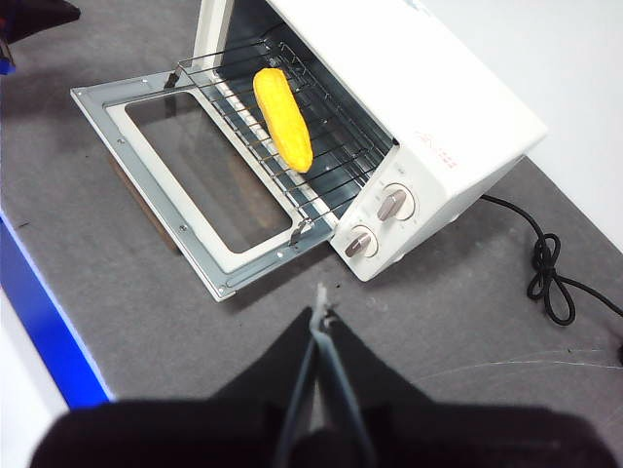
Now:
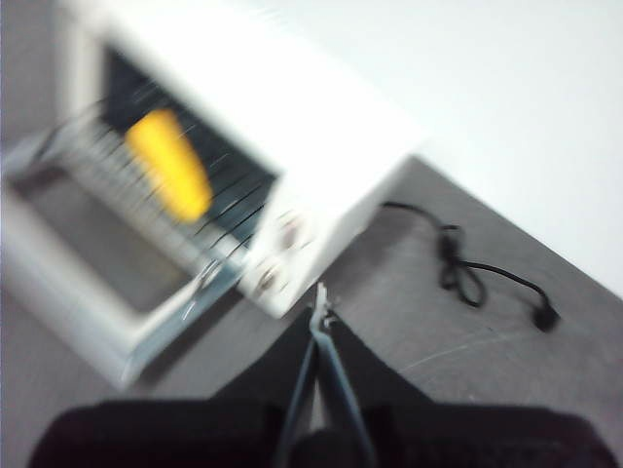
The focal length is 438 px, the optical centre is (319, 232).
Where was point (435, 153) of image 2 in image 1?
[549, 156]
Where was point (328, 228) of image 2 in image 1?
[436, 206]
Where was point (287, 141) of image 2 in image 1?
[413, 110]
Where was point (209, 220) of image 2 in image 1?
[309, 178]
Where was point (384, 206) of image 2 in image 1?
[482, 198]
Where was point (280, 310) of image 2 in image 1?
[362, 277]
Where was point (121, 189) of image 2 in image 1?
[237, 130]
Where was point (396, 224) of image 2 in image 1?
[492, 221]
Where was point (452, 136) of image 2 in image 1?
[573, 141]
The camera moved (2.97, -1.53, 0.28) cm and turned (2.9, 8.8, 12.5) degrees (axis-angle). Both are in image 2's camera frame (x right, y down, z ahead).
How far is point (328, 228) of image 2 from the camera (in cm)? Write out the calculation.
Same point in image 1: (436, 206)
Lens distortion: small
Corrected for the turn = (436, 206) rotated by (-2.9, -8.8, -12.5) degrees = (361, 212)
Parallax in x = 361 - 328 = 33 px
Pixels from centre = 361 - 319 = 42 px
Depth = (focal length × move right - pixels from centre × move ahead) / parallax = (438 × 2.97 - 42 × 0.28) / 33 = (1300.86 - 11.76) / 33 = 1289.1 / 33 = 39.1 cm
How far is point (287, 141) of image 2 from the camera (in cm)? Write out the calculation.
Same point in image 1: (413, 110)
Lens distortion: small
Corrected for the turn = (413, 110) rotated by (-2.9, -8.8, -12.5) degrees = (319, 126)
Parallax in x = 319 - 287 = 32 px
Pixels from centre = 319 - 319 = 0 px
Depth = (focal length × move right - pixels from centre × move ahead) / parallax = (438 × 2.97 - 0 × 0.28) / 32 = (1300.86 - 0) / 32 = 1300.86 / 32 = 40.7 cm
